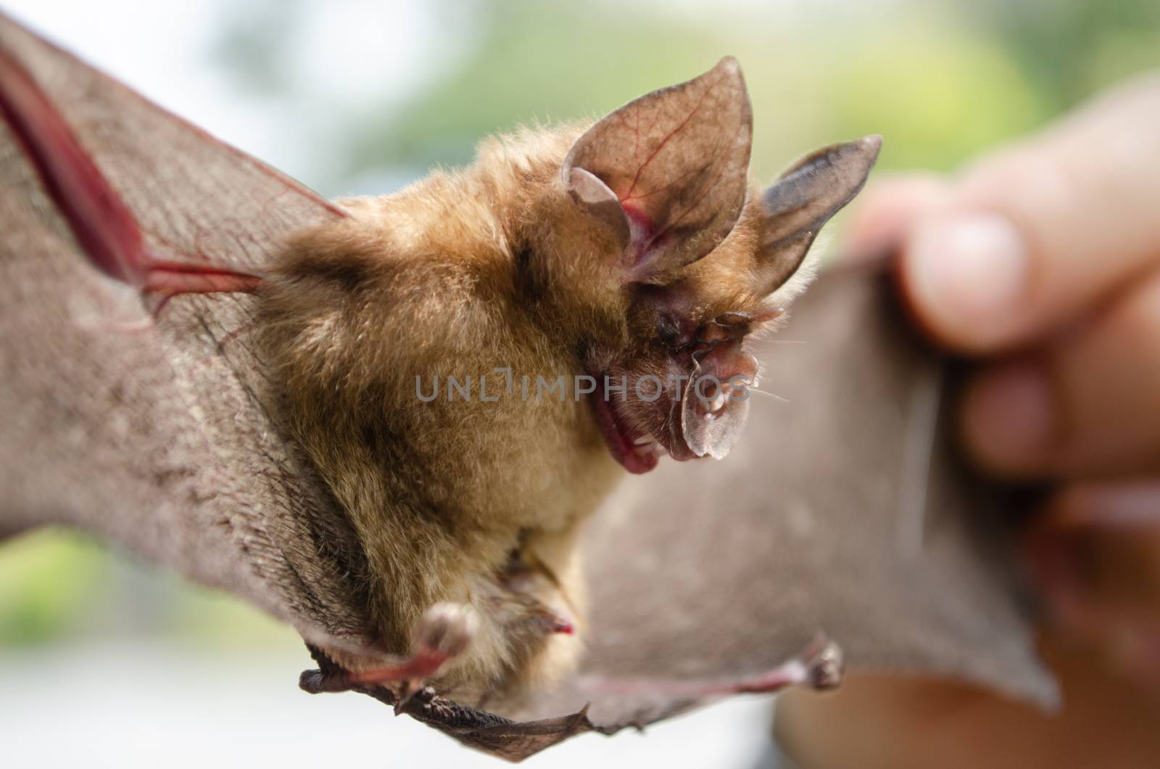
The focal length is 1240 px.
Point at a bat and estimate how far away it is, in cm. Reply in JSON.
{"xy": [535, 309], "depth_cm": 10.9}
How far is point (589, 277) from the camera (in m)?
0.108
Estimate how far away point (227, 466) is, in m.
0.104
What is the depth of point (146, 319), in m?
0.105
